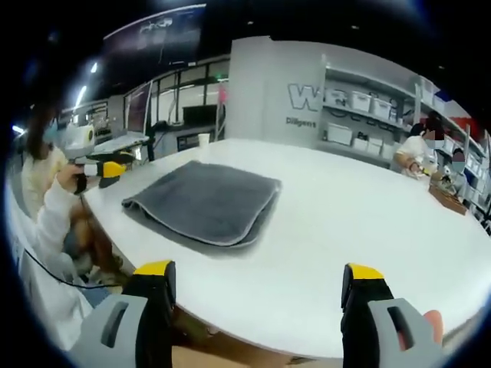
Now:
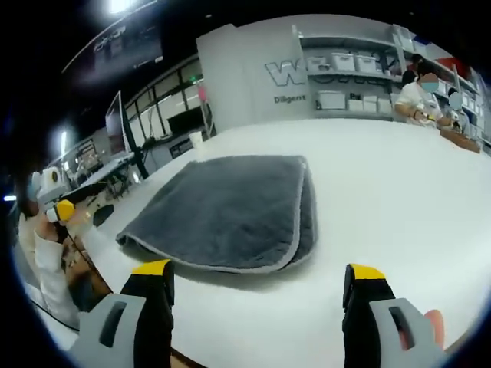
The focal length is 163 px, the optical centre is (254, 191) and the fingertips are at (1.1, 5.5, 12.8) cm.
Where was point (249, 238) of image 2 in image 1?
[218, 226]
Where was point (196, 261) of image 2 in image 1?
[178, 229]
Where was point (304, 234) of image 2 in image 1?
[250, 232]
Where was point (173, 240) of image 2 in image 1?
[166, 213]
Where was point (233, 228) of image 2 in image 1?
[209, 217]
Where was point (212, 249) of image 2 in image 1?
[191, 225]
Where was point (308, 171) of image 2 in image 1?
[278, 194]
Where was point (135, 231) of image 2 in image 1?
[140, 199]
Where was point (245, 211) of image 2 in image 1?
[221, 209]
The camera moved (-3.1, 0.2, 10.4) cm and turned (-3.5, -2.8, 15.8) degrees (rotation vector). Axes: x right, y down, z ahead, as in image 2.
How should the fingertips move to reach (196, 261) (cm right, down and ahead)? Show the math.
Match in image 1: (178, 229)
Lens distortion: large, but it mostly cancels out here
Without the rotation = (178, 229) rotated by (3.5, 2.8, -15.8) degrees = (200, 236)
Disparity in y = 236 − 261 = -25 px
Pixels from centre = 236 − 191 = 45 px
Depth = (focal length × move down − pixels from centre × move ahead) ÷ disparity = (163 × 0.2 − 45 × 10.4) ÷ (-25) = (32.6 − 468) ÷ (-25) = -435.4 ÷ (-25) = 17.4 cm
Right of the camera ≈ -7.0 cm
Down from the camera ≈ 8.4 cm
Offset = (right, down, depth) − fingertips = (-7.0, 8.4, 17.4) − (1.1, 5.5, 12.8) = (-8.1, 2.9, 4.6) cm
Between the fingers? no
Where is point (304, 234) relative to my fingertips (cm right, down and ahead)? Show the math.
Match in image 1: (250, 232)
Lens distortion: small
Without the rotation = (250, 232) rotated by (3.5, 2.8, -15.8) degrees = (268, 220)
Disparity in x = 268 − 304 = -36 px
Pixels from centre = 268 − 254 = 14 px
Depth = (focal length × move right − pixels from centre × move ahead) ÷ disparity = (163 × (-3.1) − 14 × 10.4) ÷ (-36) = (-505.3 − 145.6) ÷ (-36) = -650.9 ÷ (-36) = 18.1 cm
Right of the camera ≈ 5.9 cm
Down from the camera ≈ 5.1 cm
Offset = (right, down, depth) − fingertips = (5.9, 5.1, 18.1) − (1.1, 5.5, 12.8) = (4.8, -0.4, 5.3) cm
Between the fingers? no
